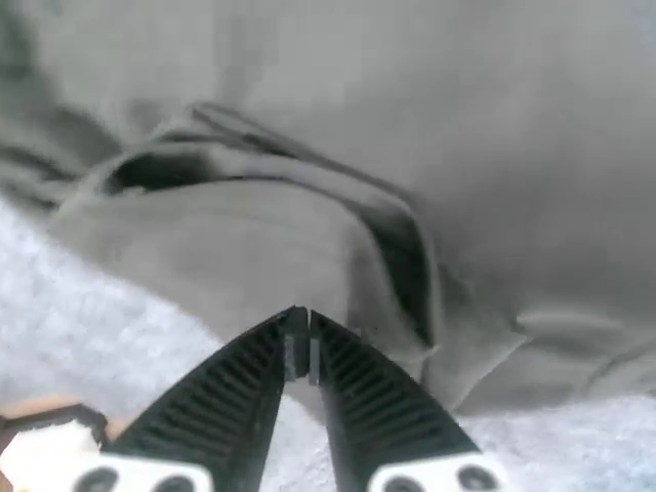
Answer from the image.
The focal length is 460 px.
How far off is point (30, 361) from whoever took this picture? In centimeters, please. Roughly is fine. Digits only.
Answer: 21
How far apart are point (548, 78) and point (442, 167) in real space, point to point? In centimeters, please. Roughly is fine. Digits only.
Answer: 3
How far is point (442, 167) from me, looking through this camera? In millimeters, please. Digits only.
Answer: 120
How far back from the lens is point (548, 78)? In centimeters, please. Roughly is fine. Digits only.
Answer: 11
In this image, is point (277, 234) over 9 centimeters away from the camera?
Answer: yes
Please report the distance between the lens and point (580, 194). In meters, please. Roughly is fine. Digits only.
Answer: 0.12
